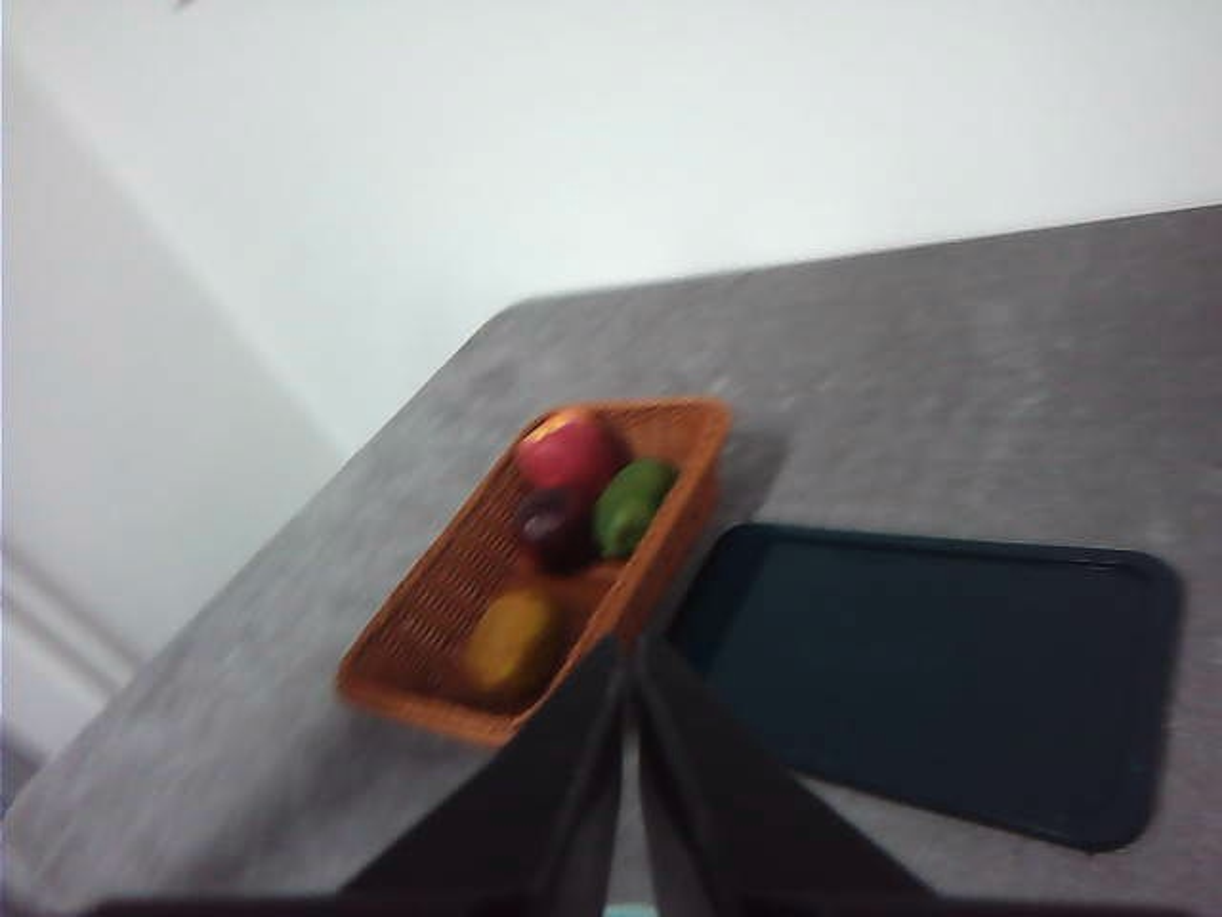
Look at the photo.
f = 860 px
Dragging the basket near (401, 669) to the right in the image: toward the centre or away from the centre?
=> Toward the centre
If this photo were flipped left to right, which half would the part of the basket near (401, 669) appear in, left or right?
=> Right
